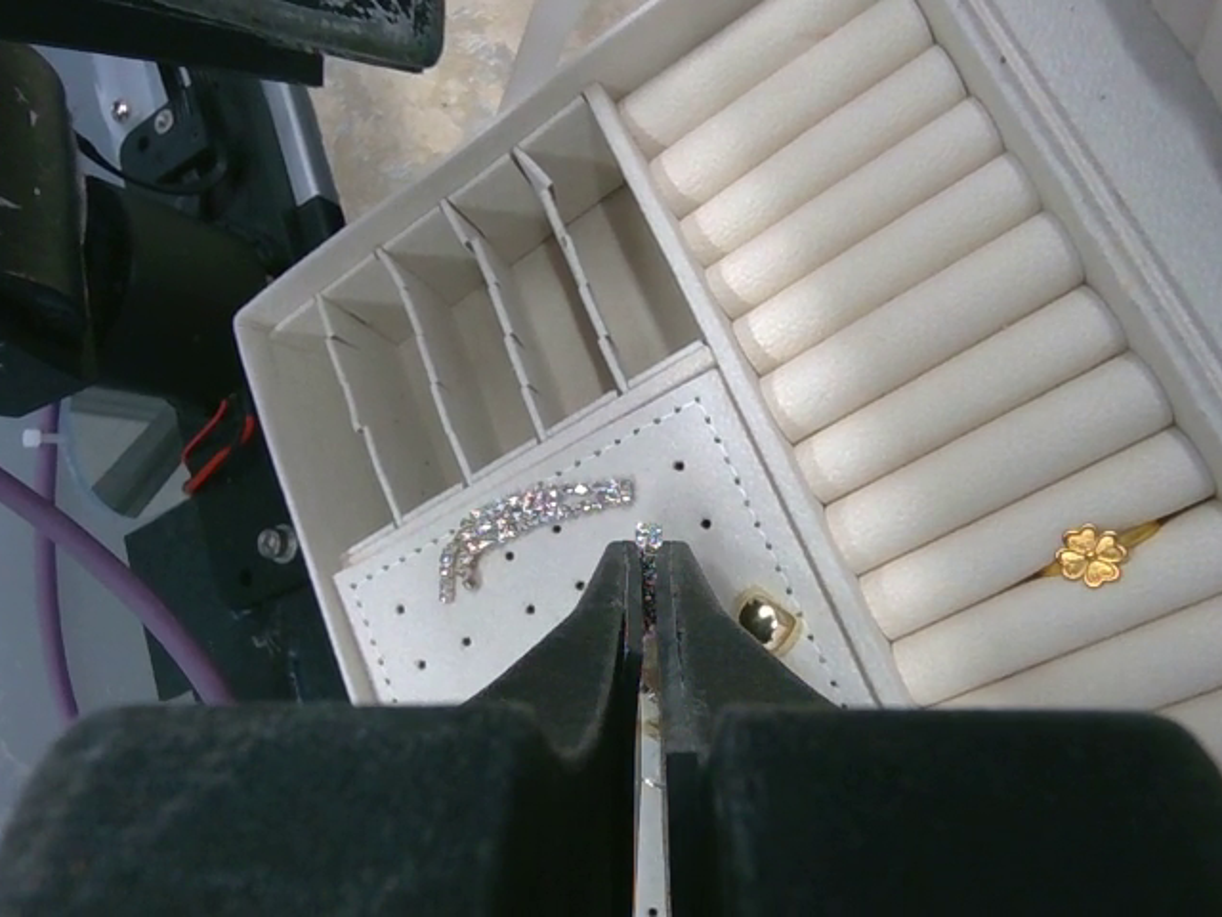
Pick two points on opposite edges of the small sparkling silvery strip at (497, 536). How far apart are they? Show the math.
Real span ≈ 3.8 cm
Edges: (440, 568), (598, 481)
Span in the image = √((598 − 440)² + (568 − 481)²) = 180 px
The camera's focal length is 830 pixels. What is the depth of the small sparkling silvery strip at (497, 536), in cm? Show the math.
Distance = focal length × real span / span in the image = 830 × 3.8 / 180 = 17.5 cm
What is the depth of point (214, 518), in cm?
29.5
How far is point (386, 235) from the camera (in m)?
0.185
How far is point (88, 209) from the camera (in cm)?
23.5
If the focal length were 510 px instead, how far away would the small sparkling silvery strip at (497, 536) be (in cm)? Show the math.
Distance = focal length × real span / span in the image = 510 × 3.8 / 180 = 10.8 cm
